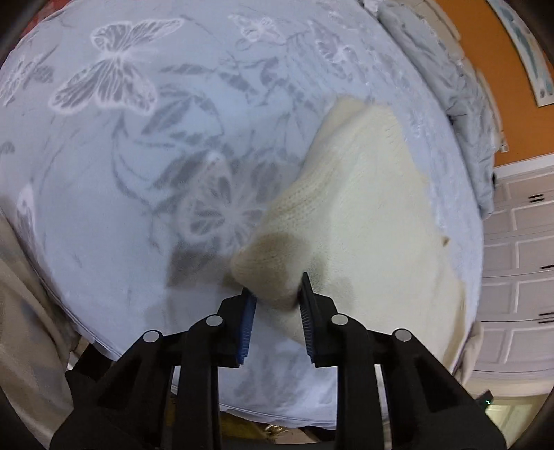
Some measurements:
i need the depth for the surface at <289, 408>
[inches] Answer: ~5.4in
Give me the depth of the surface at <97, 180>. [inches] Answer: ~3.5in
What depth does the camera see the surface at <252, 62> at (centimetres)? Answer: ~14.9cm
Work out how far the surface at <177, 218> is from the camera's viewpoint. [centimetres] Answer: ~11.2cm
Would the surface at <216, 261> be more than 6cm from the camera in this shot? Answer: Yes
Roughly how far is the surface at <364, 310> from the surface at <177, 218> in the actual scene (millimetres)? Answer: ~167mm
